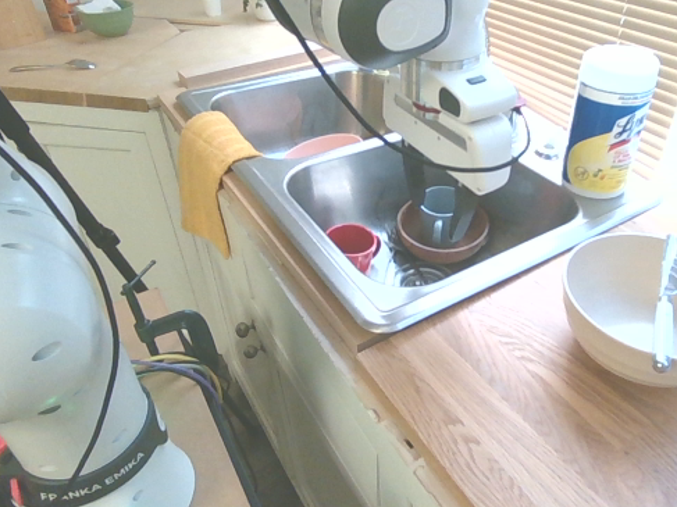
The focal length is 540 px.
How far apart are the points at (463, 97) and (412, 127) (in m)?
0.127
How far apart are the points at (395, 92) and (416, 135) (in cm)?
5.9
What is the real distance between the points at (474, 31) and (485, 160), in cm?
12.2
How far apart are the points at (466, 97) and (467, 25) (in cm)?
6.7
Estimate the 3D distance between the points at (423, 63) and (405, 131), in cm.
12.9
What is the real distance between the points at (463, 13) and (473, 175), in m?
0.155
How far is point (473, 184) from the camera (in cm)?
56.0
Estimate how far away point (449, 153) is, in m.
0.579
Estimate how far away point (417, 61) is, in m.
0.530
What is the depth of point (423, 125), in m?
0.608
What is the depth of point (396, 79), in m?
0.624
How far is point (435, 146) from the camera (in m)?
0.599
